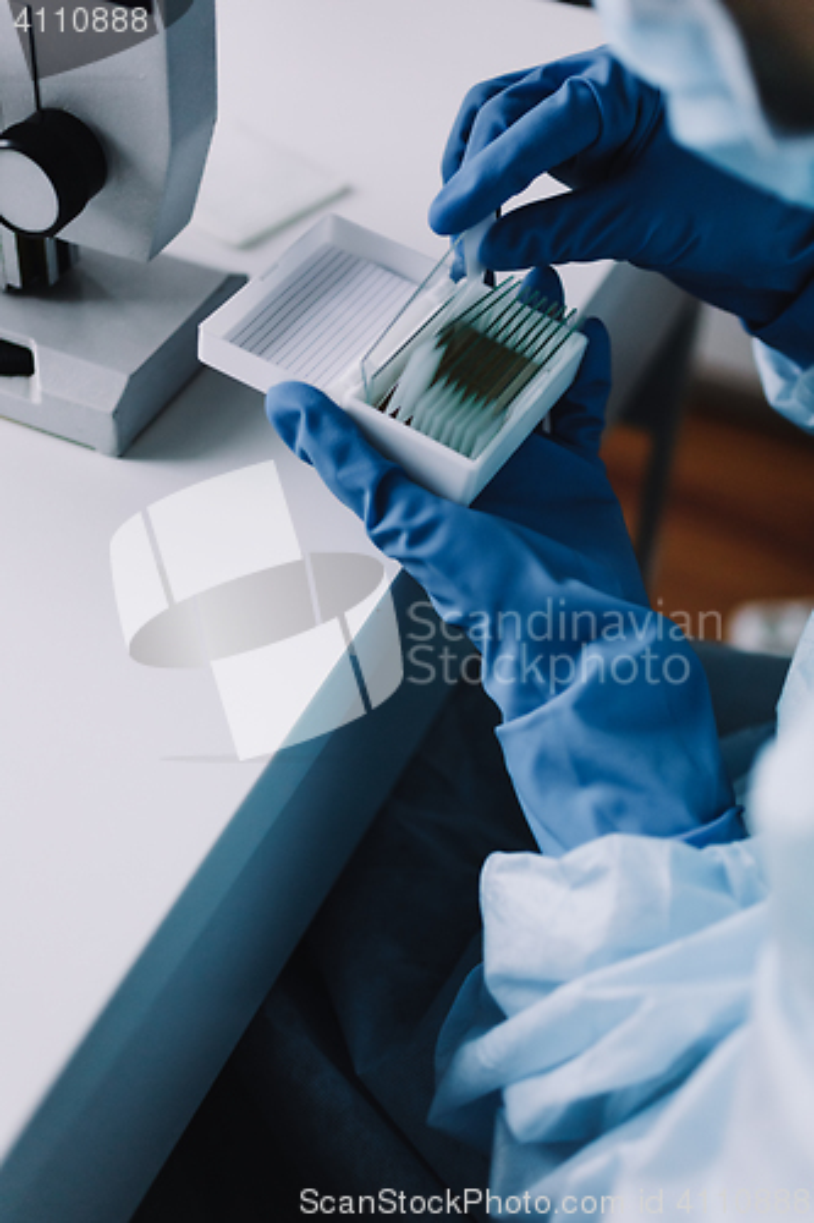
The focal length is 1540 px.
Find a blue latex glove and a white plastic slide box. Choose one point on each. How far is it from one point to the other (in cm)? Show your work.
Blue latex glove: at (585, 632), depth ~ 59.7 cm
White plastic slide box: at (345, 328), depth ~ 61.6 cm
Offset across the image ~ 15.3 cm
Depth offset = 61.6 - 59.7 = 1.9 cm
Distance = sqrt(offset across the image**2 + depth offset**2) = sqrt(15.3**2 + 1.9**2) = 15.4 cm
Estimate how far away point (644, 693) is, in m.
0.578
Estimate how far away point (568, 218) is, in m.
0.628
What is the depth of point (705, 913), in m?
0.527
